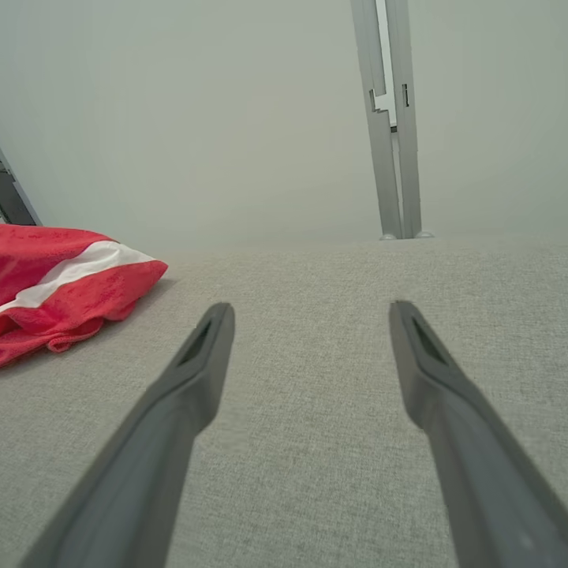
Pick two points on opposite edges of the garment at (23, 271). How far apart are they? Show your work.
True size ≈ 14.0 cm
Opposite edges: (3, 224), (58, 351)
Apparent size = √((58 - 3)² + (351 - 224)²) = 138 px
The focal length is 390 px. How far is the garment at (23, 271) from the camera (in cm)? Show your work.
Depth = focal length × true size / apparent size = 390 × 14.0 / 138 = 39.6 cm
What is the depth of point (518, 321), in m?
0.277
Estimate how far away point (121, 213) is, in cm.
98.2
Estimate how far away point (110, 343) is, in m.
0.381
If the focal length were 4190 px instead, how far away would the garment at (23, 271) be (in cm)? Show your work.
Depth = focal length × true size / apparent size = 4190 × 14.0 / 138 = 425.1 cm
